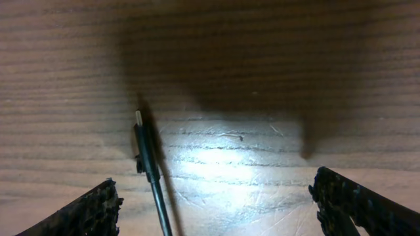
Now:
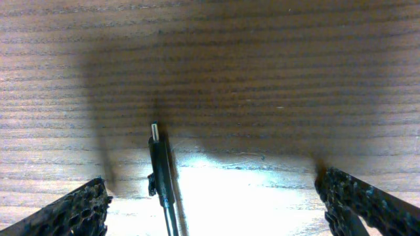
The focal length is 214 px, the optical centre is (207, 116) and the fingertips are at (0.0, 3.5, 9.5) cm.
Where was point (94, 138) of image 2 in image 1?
[92, 123]
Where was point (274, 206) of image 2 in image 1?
[254, 182]
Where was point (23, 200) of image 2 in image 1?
[36, 177]
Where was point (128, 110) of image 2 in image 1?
[118, 98]
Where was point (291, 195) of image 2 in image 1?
[269, 172]
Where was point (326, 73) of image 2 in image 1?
[296, 61]
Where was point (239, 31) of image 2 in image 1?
[214, 24]
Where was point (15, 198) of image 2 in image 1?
[29, 176]
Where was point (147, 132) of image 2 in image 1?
[133, 117]
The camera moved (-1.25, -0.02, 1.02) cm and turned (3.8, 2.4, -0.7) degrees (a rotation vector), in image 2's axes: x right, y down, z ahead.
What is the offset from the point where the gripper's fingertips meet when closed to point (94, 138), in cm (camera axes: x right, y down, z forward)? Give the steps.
Same point in image 1: (92, 123)
Lens distortion: small
Without the rotation = (92, 123) rotated by (-3.8, -2.4, 0.7) degrees = (79, 136)
Shift in x = 79 - 94 = -15 px
Pixels from centre = 79 - 207 = -128 px
Depth = (focal length * move right - pixels from centre * move ahead) / shift = (214 * (-1.25) - (-128) * 1.02) / (-15) = (-267.5 - (-130.56)) / (-15) = -136.94 / (-15) = 9.1 cm
Right of the camera = (x - centre x) * depth / focal length = (94 - 207) * 9.1 / 214 = -4.8 cm
Down from the camera = (y - centre y) * depth / focal length = (138 - 116) * 9.1 / 214 = 0.9 cm
Offset = (right, down, depth) - fingertips = (-4.8, 0.9, 9.1) - (0.0, 3.5, 9.5) = (-4.8, -2.6, -0.4) cm
Between the fingers? no
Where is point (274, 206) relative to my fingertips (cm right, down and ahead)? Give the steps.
Same point in image 1: (254, 182)
Lens distortion: small
Without the rotation = (254, 182) rotated by (-3.8, -2.4, 0.7) degrees = (245, 198)
Shift in x = 245 - 274 = -29 px
Pixels from centre = 245 - 207 = 38 px
Depth = (focal length * move right - pixels from centre * move ahead) / shift = (214 * (-1.25) - 38 * 1.02) / (-29) = (-267.5 - 38.76) / (-29) = -306.26 / (-29) = 10.6 cm
Right of the camera = (x - centre x) * depth / focal length = (274 - 207) * 10.6 / 214 = 3.3 cm
Down from the camera = (y - centre y) * depth / focal length = (206 - 116) * 10.6 / 214 = 4.5 cm
Offset = (right, down, depth) - fingertips = (3.3, 4.5, 10.6) - (0.0, 3.5, 9.5) = (3.3, 1.0, 1.1) cm
Between the fingers? maybe
